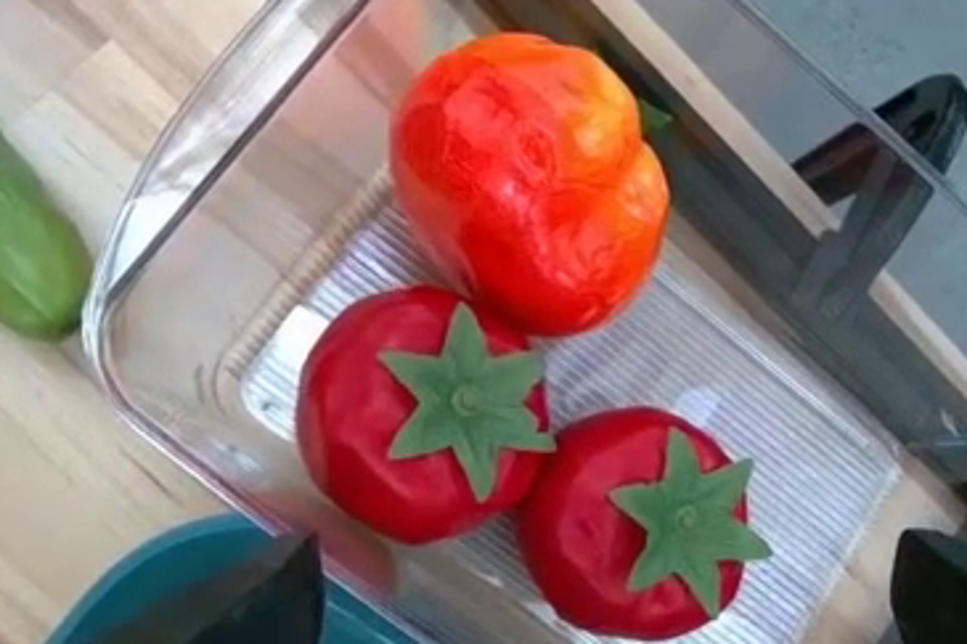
Treated as a south-up map, would the orange pepper at (533,197) lie to the north of the glossy round red tomato at (581,536)? no
Suppose a haze effect is added that grows stronger toward the bottom of the picture; which of the orange pepper at (533,197) or the glossy round red tomato at (581,536) looks hazier? the glossy round red tomato
